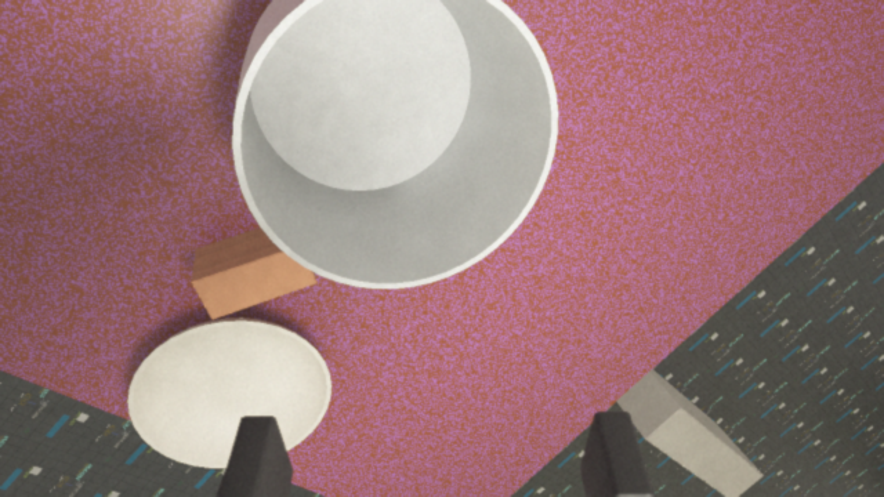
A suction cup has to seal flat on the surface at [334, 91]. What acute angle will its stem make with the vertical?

0 deg

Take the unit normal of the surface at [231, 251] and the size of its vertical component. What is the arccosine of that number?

90 deg

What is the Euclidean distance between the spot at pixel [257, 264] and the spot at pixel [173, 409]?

15.8cm

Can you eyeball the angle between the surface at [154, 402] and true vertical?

43 deg

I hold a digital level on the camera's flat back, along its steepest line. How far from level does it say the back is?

34 deg

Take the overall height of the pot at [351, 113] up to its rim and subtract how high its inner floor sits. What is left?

11.3cm

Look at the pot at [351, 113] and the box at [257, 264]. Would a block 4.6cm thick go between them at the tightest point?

No

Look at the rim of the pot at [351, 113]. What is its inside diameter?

14.9cm

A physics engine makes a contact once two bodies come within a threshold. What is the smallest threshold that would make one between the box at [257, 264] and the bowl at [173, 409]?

1.1cm

